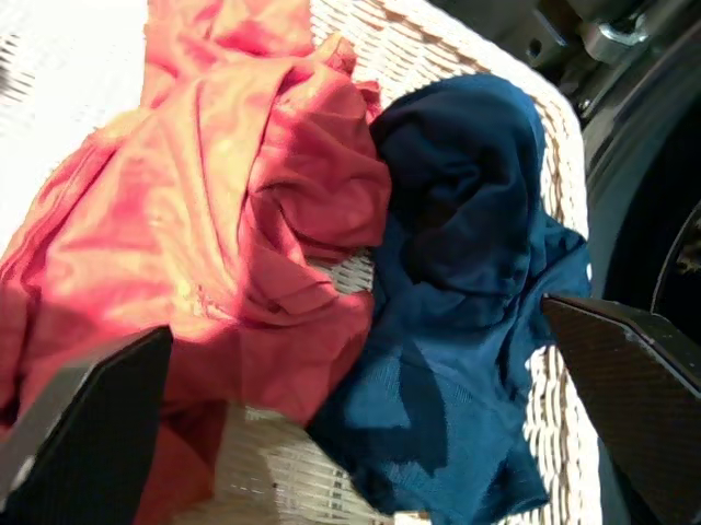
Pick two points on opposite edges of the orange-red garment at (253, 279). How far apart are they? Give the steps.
Real size ≈ 15.8 cm
Edges: (61, 166), (362, 343)
Apparent size = √((362 − 61)² + (343 − 166)²) = 349 px
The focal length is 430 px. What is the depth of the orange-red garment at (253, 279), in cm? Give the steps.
Depth = focal length × real size / apparent size = 430 × 15.8 / 349 = 19.5 cm
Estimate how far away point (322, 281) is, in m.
0.211
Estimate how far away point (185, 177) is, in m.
0.192
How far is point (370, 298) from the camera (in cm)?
22.8
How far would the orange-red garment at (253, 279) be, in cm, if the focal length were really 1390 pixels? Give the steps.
Depth = focal length × real size / apparent size = 1390 × 15.8 / 349 = 62.9 cm
